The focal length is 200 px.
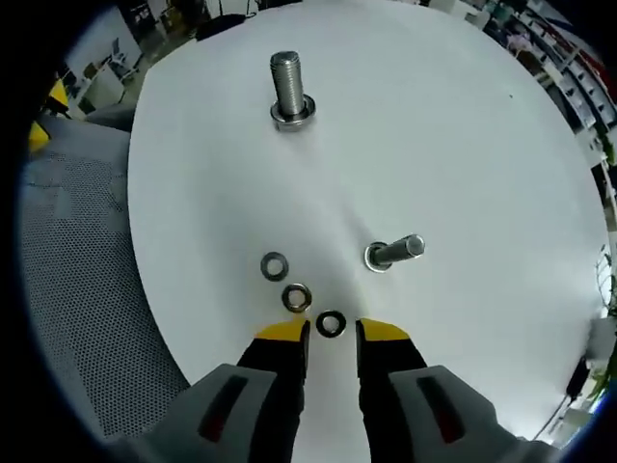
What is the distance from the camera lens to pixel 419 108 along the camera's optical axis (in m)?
0.17

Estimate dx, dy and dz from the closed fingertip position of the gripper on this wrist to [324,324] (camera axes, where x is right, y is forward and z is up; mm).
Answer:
(-10, -2, -7)

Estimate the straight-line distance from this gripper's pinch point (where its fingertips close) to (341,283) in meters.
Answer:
0.02

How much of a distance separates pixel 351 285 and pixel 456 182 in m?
0.13

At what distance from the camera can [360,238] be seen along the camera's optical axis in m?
0.14

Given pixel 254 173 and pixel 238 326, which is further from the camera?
pixel 254 173

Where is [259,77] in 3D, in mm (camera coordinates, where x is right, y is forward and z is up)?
(-71, 174, 173)

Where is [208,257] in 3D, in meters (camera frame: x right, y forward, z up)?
(-0.085, 0.134, -0.019)

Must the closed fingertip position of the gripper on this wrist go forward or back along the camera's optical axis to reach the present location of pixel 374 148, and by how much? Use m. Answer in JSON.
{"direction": "forward", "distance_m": 0.025}

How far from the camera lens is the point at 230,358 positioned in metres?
0.12

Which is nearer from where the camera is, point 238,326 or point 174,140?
point 238,326

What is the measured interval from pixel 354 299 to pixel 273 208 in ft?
0.28

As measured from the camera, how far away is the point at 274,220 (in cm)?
14.0

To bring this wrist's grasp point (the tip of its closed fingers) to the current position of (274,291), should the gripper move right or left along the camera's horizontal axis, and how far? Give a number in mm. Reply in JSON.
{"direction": "left", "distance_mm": 44}

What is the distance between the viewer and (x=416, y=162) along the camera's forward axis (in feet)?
0.50

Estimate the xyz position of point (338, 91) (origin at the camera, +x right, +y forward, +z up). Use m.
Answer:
(0.016, 0.167, 0.139)

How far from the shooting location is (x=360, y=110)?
16.2 centimetres

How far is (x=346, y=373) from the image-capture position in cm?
11.8

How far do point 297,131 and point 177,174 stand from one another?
0.12 meters

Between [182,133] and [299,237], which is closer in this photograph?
[299,237]

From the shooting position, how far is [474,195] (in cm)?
14.7

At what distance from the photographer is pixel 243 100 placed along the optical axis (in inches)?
6.50

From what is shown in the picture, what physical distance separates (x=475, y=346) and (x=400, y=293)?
0.10 meters

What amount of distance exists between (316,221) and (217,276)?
8.3 centimetres

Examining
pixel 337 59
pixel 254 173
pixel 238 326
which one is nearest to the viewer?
pixel 238 326

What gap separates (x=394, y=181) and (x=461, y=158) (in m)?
0.08

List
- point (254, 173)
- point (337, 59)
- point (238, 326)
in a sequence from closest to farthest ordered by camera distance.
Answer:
point (238, 326), point (254, 173), point (337, 59)
